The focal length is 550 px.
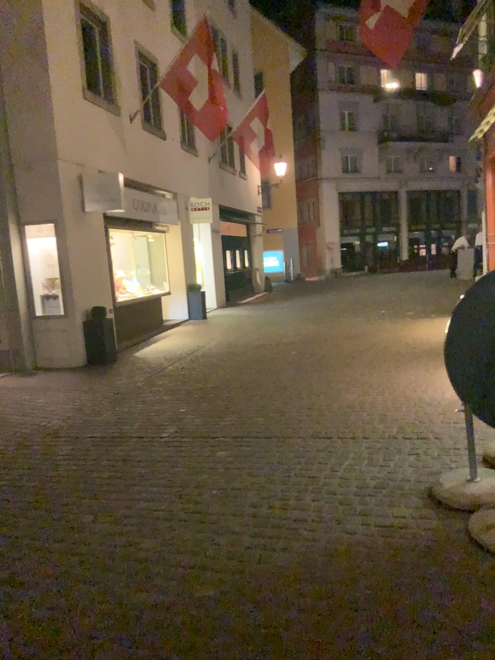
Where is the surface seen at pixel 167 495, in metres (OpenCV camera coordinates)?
(-0.52, 1.15, 3.64)

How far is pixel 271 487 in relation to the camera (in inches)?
140

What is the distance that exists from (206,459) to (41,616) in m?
1.86

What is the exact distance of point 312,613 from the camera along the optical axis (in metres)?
2.28

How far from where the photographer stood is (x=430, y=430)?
4125mm

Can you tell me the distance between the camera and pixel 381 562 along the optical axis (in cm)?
256

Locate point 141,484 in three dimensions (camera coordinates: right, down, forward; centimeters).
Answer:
(-74, 114, 387)

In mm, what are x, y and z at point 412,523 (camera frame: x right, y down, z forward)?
(871, 1052, 2867)

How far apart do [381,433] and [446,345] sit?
1.40 metres

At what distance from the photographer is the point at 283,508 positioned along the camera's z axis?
3248 millimetres

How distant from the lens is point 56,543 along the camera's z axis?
10.4ft

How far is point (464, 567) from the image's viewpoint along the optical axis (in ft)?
8.06

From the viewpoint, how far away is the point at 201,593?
251cm

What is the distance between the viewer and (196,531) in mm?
3096

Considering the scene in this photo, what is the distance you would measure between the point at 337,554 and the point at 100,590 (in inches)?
45.8
